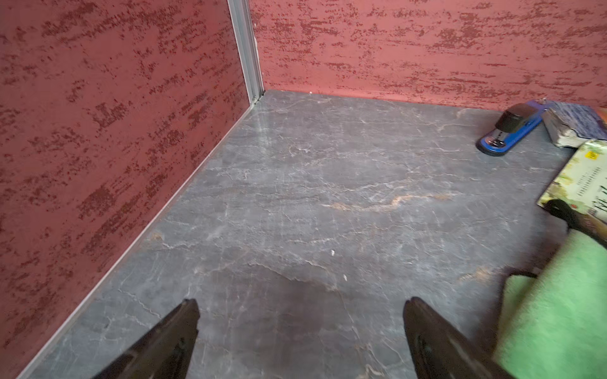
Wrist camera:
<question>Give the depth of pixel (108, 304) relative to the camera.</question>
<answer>Its depth is about 22.1 centimeters.</answer>
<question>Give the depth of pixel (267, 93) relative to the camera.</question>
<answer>Its depth is about 51.6 centimeters.</answer>
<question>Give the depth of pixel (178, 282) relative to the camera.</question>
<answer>Its depth is about 23.3 centimeters.</answer>
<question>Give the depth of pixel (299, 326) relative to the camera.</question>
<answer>Its depth is about 20.0 centimeters.</answer>
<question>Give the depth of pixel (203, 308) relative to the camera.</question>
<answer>Its depth is about 21.4 centimeters.</answer>
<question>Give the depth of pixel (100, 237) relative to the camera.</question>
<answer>Its depth is about 27.8 centimeters.</answer>
